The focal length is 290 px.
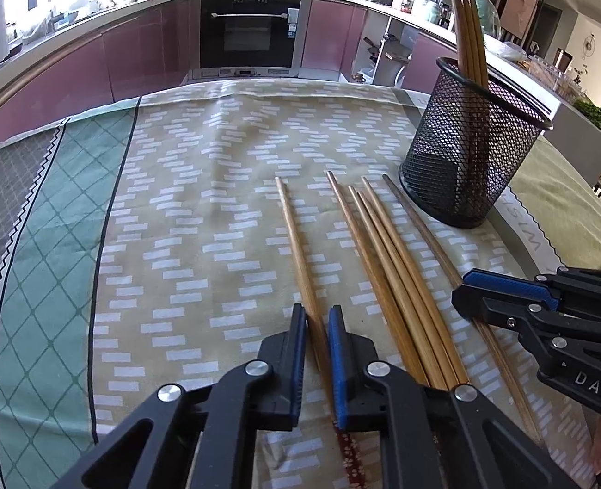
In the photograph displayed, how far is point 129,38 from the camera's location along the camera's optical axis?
0.76 m

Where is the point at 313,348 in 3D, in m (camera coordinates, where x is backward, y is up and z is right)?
(-0.118, -0.045, 0.005)

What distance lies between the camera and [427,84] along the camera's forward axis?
992 mm

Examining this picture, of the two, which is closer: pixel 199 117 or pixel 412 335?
pixel 412 335

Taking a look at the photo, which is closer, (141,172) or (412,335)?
(412,335)

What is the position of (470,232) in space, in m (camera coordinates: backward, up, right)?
(-0.178, 0.008, 0.121)

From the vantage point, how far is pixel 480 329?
0.13 m

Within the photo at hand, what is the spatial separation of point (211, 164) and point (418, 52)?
51.11 inches

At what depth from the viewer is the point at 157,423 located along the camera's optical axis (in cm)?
5.4

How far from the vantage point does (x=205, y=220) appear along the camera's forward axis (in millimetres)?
155

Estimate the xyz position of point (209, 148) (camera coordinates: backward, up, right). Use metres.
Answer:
(-0.189, 0.068, -0.066)

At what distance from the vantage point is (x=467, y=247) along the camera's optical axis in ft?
0.55

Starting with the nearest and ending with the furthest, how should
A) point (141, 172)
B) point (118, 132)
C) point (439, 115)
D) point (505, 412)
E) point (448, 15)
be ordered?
point (505, 412) < point (439, 115) < point (141, 172) < point (118, 132) < point (448, 15)

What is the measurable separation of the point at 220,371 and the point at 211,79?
2.38m

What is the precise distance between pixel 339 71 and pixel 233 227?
241.0 centimetres

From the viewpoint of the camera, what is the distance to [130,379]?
98mm

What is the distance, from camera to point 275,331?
0.403 ft

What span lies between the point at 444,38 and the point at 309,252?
1.17 m

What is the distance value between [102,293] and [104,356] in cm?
3.4

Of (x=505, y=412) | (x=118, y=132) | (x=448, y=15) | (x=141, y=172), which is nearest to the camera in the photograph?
(x=505, y=412)

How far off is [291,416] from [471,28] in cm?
25.3

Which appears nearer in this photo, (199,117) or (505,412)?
(505,412)

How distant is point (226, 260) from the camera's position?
0.14 metres
